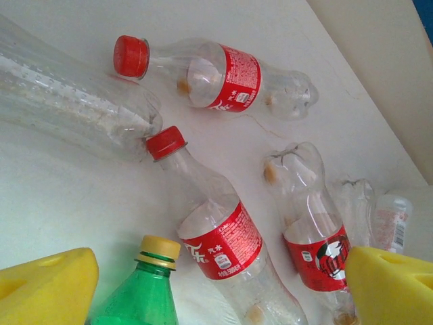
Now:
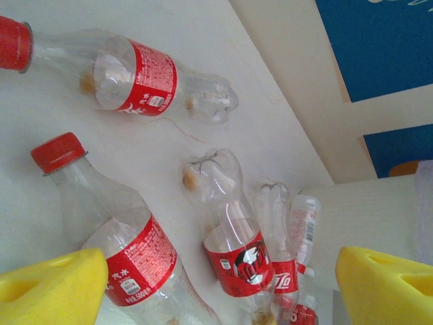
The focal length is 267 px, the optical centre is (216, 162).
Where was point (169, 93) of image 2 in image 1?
[254, 90]
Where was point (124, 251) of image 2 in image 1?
[218, 229]
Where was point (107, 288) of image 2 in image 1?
[203, 261]
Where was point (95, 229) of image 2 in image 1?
[194, 208]
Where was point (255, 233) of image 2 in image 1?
[338, 228]
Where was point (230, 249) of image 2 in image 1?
[311, 242]
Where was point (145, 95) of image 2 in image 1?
[233, 92]
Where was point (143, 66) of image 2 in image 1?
[232, 65]
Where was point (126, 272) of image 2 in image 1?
[220, 248]
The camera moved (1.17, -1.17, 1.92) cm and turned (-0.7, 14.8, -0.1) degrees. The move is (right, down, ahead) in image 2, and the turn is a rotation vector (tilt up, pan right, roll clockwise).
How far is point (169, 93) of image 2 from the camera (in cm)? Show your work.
Match in image 1: (254, 90)
Lens distortion: small
Without the rotation = (254, 90) rotated by (0.7, -14.8, 0.1) degrees = (185, 87)
Disparity in x = 185 - 169 = 16 px
Pixels from centre = 185 - 216 = -31 px
Depth = (focal length * move right - pixels from centre * move ahead) / disparity = (267 * 1.17 - (-31) * 1.92) / 16 = (312.39 - (-59.52)) / 16 = 371.91 / 16 = 23.2 cm
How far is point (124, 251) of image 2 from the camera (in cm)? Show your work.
Match in image 1: (218, 229)
Lens distortion: small
Without the rotation = (218, 229) rotated by (0.7, -14.8, 0.1) degrees = (148, 228)
Disparity in x = 148 - 124 = 24 px
Pixels from centre = 148 - 216 = -68 px
Depth = (focal length * move right - pixels from centre * move ahead) / disparity = (267 * 1.17 - (-68) * 1.92) / 24 = (312.39 - (-130.56)) / 24 = 442.95 / 24 = 18.5 cm
